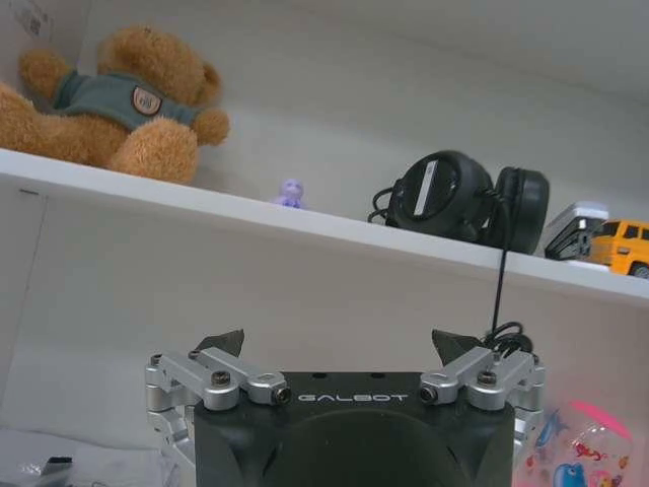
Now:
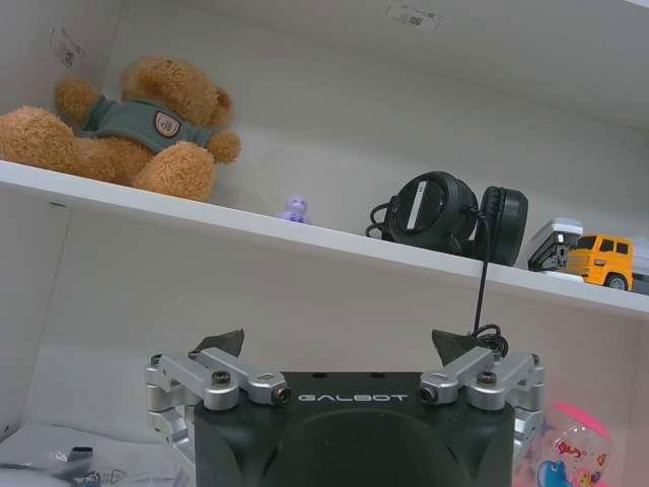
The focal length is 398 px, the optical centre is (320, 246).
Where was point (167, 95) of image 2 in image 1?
[146, 69]
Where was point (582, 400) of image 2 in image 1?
[599, 397]
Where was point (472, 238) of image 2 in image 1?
[485, 225]
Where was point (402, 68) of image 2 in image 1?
[405, 41]
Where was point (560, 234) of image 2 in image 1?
[582, 220]
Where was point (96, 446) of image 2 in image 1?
[76, 456]
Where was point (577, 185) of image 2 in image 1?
[594, 167]
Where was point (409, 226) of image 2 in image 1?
[416, 212]
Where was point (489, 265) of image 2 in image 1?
[508, 254]
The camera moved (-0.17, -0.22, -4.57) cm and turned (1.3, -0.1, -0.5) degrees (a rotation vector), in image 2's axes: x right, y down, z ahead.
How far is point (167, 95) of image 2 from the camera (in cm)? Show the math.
Match in image 1: (146, 69)
Lens distortion: small
Without the rotation = (146, 69) rotated by (-1.3, 0.1, 0.5) degrees = (150, 78)
Shift in x = 150 - 167 = -17 px
Pixels from centre = 150 - 320 = -170 px
Depth = (focal length * move right - pixels from centre * move ahead) / shift = (398 * (-0.17) - (-170) * (-4.57)) / (-17) = (-67.66 - 776.9) / (-17) = -844.56 / (-17) = 49.7 cm
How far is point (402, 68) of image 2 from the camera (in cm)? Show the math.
Match in image 1: (405, 41)
Lens distortion: small
Without the rotation = (405, 41) rotated by (-1.3, 0.1, 0.5) degrees = (406, 53)
Shift in y = 53 - 68 = -15 px
Pixels from centre = 53 - 246 = -193 px
Depth = (focal length * move down - pixels from centre * move ahead) / shift = (398 * (-0.22) - (-193) * (-4.57)) / (-15) = (-87.56 - 882.01) / (-15) = -969.57 / (-15) = 64.6 cm
